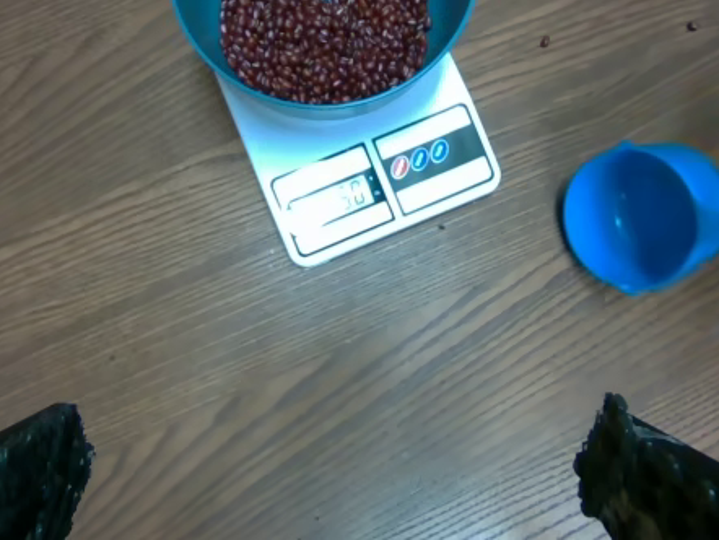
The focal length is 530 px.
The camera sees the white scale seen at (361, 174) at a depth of 0.35 meters.
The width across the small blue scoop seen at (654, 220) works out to 0.09 meters.
